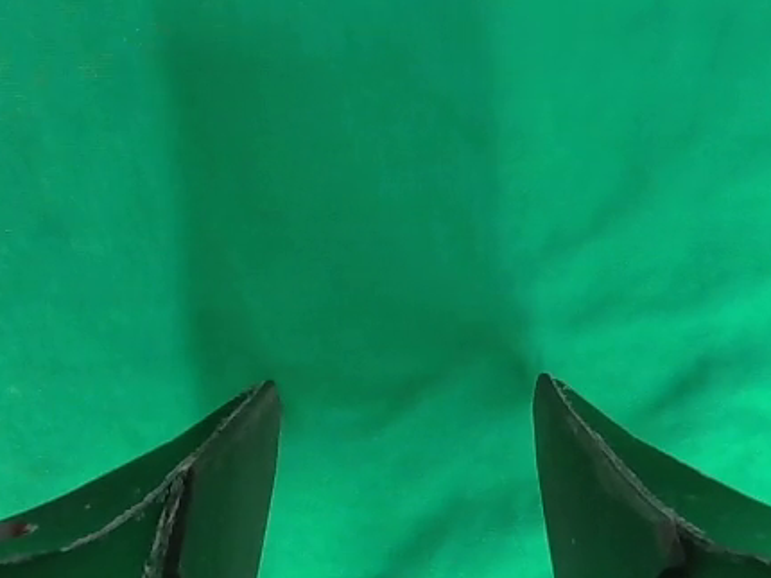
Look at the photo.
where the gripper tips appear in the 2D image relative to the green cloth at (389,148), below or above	below
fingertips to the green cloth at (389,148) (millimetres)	53
